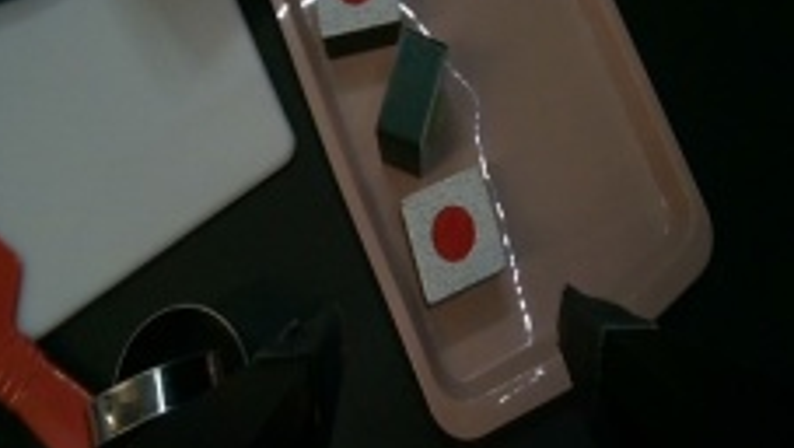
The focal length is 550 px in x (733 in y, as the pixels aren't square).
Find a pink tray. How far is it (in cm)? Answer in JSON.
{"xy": [547, 89], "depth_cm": 26.8}
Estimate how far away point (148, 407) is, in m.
0.179
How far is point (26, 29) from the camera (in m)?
0.257
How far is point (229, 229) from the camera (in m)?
0.251
